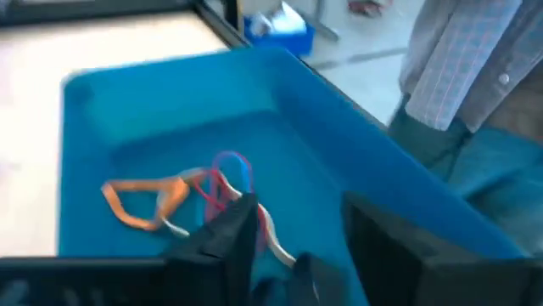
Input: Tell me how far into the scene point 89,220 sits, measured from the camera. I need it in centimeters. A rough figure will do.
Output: It's about 16 cm away.
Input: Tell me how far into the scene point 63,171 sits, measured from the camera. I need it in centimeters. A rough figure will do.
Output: It's about 15 cm away.
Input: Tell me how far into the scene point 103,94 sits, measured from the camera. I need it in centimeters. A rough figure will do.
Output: It's about 22 cm away.
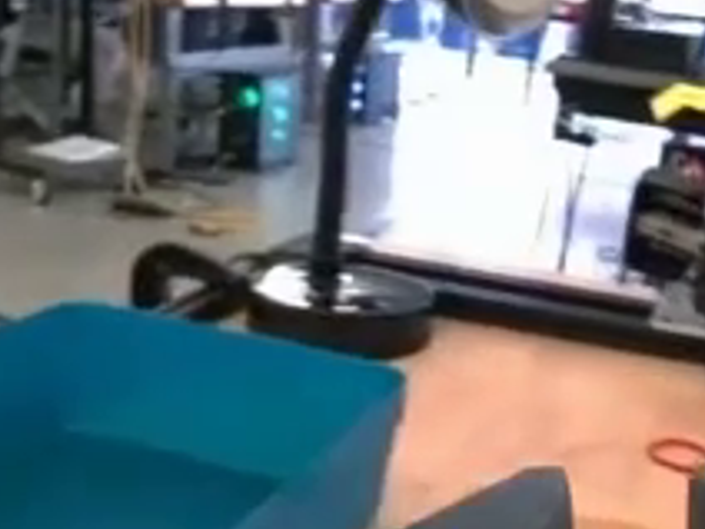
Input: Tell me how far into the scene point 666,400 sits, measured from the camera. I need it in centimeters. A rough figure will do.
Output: It's about 65 cm away.
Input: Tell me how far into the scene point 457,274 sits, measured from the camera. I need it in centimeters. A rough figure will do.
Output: It's about 84 cm away.
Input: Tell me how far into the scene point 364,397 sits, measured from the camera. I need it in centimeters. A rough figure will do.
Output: It's about 49 cm away.
